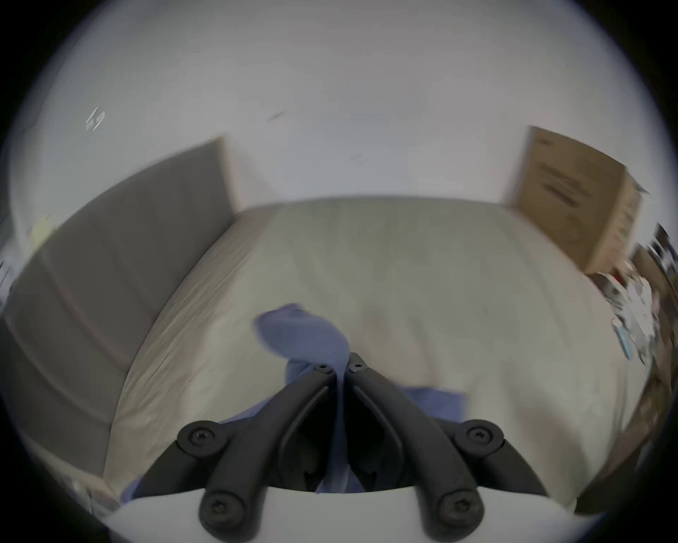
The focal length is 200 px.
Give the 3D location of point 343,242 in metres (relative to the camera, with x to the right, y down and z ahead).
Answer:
(0.013, -0.088, 0.591)

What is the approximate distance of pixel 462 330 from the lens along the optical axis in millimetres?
339

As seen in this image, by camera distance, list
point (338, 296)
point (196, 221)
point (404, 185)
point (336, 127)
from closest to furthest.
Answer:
point (338, 296) < point (196, 221) < point (336, 127) < point (404, 185)

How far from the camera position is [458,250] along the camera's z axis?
54.2 centimetres

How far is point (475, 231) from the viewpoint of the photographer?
0.633 meters

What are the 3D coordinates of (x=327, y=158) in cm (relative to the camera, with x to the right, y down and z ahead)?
(-5.1, -49.1, 77.8)

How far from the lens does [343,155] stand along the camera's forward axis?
770mm

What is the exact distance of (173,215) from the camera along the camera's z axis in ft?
1.546

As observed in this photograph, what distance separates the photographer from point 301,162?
2.582 ft

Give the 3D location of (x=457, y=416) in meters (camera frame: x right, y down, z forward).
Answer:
(0.177, 0.215, 0.215)

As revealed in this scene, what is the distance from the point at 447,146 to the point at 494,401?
37.46 inches

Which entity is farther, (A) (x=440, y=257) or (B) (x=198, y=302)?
(A) (x=440, y=257)

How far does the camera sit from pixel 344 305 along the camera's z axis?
41.1 centimetres

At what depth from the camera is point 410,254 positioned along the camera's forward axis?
0.536 metres

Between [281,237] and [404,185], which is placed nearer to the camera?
[281,237]

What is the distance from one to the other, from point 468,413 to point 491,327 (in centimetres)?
19.4

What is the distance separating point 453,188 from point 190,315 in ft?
3.784

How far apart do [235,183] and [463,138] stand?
42.90 inches

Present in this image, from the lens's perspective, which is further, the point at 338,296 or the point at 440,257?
the point at 440,257

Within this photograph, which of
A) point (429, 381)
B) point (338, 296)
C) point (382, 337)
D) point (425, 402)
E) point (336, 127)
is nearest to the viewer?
point (425, 402)

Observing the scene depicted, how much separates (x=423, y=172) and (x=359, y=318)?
772mm

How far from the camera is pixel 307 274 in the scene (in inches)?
19.37

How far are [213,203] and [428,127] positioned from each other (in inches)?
37.79
